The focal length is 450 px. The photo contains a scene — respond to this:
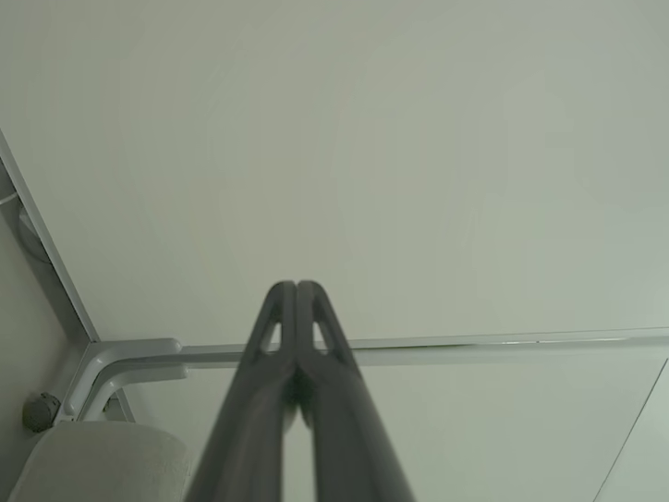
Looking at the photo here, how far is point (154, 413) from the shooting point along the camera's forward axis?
102.5 centimetres

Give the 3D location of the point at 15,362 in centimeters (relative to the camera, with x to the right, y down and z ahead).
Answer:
(-54.5, 19.1, 72.9)

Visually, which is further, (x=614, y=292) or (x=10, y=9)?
(x=614, y=292)

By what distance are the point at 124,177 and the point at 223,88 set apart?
21.3cm

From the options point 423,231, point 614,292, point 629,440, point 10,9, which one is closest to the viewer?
point 10,9

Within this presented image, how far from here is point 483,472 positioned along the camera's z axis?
1.154 meters

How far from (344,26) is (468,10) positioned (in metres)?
0.157

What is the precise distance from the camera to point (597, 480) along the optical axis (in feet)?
3.873

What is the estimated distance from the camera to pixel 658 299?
0.868 metres

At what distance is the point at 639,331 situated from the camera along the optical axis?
90.8cm

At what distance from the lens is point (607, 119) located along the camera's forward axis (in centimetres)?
66.7

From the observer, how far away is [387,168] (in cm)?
69.5

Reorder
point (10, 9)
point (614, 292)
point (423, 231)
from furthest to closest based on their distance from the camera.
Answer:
point (614, 292) > point (423, 231) > point (10, 9)

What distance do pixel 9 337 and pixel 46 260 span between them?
0.557ft

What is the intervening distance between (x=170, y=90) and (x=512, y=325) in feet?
2.410

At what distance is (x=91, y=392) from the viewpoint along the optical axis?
0.881 metres

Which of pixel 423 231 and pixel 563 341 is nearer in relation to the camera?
pixel 423 231

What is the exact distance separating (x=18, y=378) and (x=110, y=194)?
0.366 metres

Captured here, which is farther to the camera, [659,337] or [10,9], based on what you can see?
[659,337]

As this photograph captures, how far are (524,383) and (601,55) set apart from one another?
0.639 metres

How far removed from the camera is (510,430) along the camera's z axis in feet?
3.450

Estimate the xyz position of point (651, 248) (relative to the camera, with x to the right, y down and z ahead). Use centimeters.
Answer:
(54.8, -0.5, 79.8)

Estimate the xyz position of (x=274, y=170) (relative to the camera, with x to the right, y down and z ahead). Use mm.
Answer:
(-90, -123, 687)
